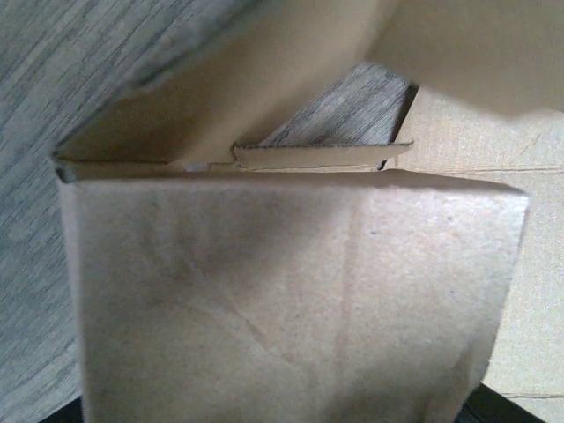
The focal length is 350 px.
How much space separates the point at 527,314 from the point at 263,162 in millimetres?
132

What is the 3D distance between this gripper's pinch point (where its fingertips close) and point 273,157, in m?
0.077

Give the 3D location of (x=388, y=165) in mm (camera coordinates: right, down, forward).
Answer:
(43, -21, 144)

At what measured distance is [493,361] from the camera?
15.3 cm

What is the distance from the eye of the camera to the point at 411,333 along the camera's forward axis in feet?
0.154

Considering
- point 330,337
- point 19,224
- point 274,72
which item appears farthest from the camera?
point 19,224

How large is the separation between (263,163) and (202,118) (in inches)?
1.20

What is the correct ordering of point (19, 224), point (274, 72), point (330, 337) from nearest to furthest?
point (330, 337), point (274, 72), point (19, 224)

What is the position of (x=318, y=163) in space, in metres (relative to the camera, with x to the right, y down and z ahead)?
(0.014, -0.022, 0.147)

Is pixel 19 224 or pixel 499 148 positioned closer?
pixel 499 148

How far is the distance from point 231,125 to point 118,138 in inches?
2.04

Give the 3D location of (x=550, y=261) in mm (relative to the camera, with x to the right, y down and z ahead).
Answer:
(112, 20, 145)

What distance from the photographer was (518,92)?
13.5 centimetres

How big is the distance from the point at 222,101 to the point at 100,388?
11.7 centimetres

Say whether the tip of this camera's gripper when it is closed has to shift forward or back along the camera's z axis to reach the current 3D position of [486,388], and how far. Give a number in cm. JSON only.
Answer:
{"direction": "back", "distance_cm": 3.8}

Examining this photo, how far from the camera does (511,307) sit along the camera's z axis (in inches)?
5.86

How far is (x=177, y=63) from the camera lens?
146 mm

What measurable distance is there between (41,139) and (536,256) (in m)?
0.224

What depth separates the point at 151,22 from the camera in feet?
0.477

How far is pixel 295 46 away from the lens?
0.442 feet

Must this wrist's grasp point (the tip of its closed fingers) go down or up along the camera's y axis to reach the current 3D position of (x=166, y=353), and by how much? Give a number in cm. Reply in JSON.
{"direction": "up", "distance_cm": 1.7}

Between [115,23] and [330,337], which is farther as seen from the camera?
[115,23]

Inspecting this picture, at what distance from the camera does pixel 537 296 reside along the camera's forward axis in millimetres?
147

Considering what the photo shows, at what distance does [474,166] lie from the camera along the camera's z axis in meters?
0.142

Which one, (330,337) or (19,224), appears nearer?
(330,337)

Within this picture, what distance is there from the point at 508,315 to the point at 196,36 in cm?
18.0

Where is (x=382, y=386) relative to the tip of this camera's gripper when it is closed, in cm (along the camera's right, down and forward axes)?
(1.3, -1.0, -4.6)
